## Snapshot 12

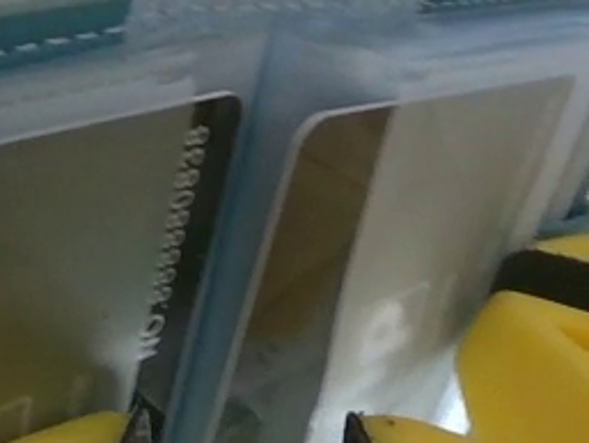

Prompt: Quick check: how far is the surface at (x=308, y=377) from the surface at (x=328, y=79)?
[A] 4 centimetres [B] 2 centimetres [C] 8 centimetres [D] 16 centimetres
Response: A

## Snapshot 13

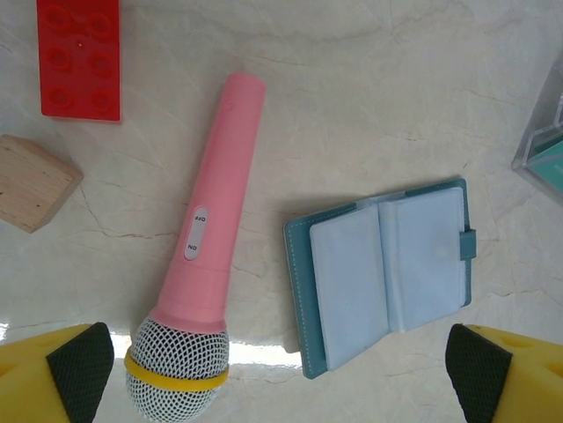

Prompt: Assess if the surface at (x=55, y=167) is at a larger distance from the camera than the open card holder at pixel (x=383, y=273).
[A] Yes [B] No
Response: B

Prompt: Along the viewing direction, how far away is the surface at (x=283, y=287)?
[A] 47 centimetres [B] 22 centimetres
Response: B

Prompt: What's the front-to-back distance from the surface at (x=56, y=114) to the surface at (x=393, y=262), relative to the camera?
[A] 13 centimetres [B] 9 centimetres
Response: B

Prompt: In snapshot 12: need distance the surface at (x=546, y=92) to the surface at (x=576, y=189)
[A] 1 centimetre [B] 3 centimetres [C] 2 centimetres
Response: B

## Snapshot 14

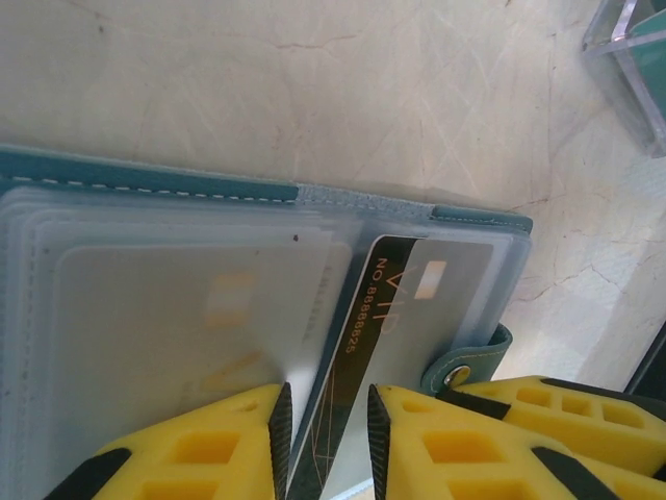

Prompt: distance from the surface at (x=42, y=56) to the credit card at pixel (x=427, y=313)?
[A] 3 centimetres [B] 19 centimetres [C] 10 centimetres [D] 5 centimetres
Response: C

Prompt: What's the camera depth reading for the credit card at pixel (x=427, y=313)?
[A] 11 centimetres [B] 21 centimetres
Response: A

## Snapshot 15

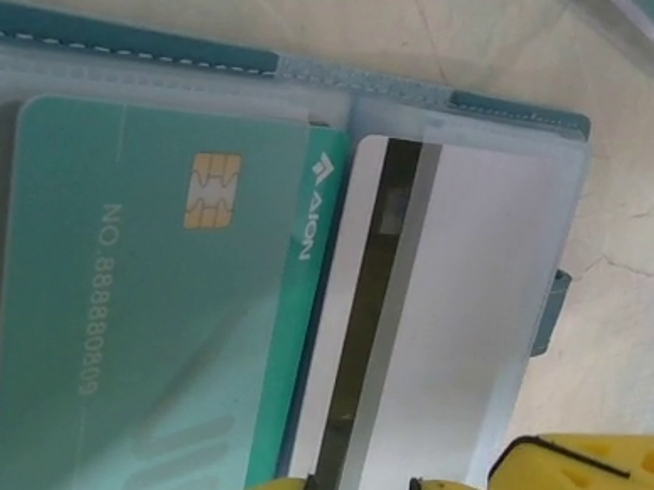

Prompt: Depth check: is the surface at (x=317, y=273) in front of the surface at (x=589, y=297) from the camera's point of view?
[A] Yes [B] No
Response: A

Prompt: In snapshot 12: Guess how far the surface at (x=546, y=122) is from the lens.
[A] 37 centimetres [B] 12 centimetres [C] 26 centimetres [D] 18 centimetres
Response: B

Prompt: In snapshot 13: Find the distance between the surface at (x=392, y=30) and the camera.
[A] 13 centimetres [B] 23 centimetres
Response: B

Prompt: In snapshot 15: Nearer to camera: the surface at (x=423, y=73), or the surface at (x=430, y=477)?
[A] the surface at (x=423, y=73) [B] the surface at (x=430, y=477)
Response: A

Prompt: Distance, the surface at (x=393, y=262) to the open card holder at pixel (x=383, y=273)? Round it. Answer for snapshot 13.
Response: 1 centimetre

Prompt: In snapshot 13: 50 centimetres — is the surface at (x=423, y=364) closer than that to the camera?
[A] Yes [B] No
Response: A

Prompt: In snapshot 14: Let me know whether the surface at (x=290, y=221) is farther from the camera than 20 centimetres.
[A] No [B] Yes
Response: A

